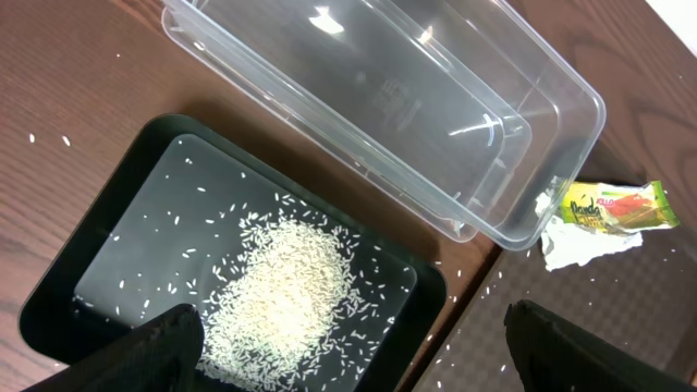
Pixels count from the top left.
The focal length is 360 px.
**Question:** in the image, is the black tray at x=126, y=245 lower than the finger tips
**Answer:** No.

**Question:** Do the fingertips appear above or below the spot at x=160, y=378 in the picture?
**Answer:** Above.

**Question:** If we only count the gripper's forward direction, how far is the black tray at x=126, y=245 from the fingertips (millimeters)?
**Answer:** Approx. 156 millimetres.

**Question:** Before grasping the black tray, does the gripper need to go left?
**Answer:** Yes.

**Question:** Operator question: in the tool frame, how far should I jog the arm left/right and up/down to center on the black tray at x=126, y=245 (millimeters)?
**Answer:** Left 173 millimetres, down 82 millimetres.

